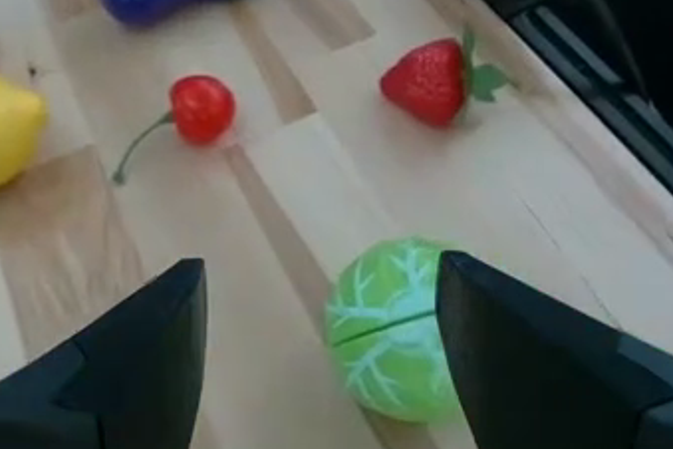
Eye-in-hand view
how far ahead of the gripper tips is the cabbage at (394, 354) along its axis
4.9 cm
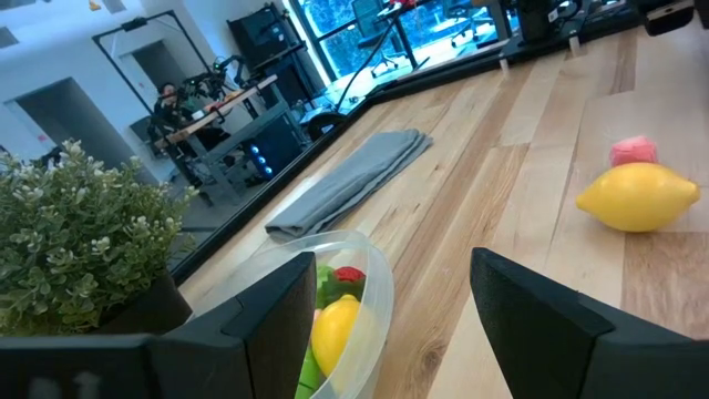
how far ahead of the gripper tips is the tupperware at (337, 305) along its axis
10.5 cm
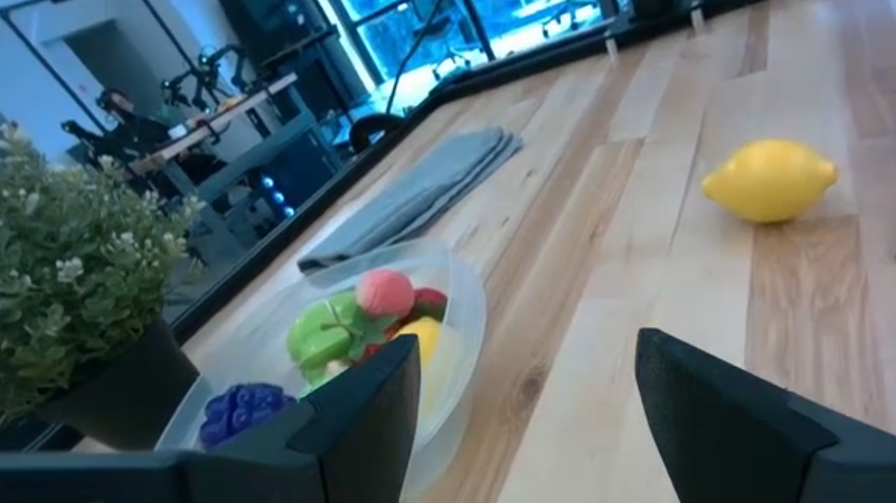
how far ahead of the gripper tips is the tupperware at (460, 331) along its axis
12.7 cm
